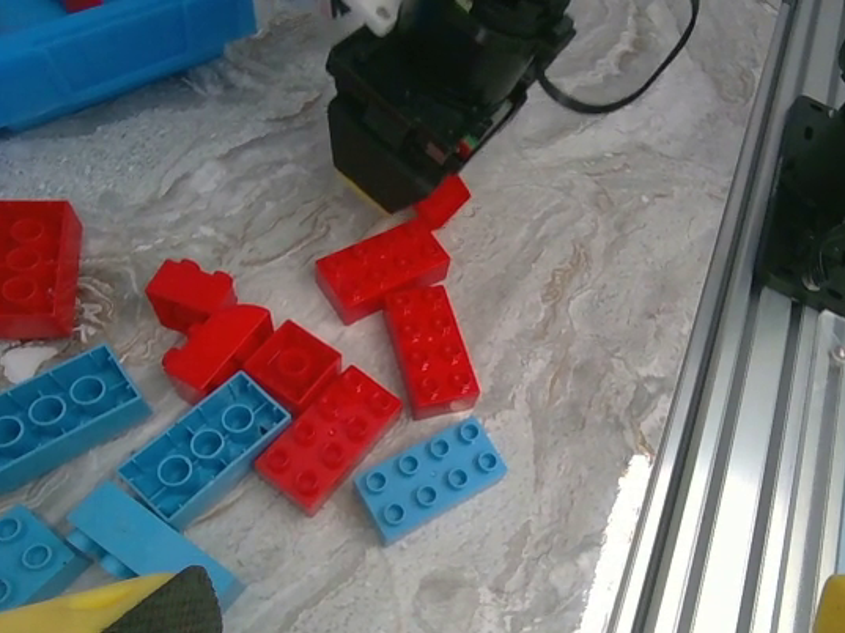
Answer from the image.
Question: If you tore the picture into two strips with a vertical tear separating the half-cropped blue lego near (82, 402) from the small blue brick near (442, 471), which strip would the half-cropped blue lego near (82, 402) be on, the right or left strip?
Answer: Left

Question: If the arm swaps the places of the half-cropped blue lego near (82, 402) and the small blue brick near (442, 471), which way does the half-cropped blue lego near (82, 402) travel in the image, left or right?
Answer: Right

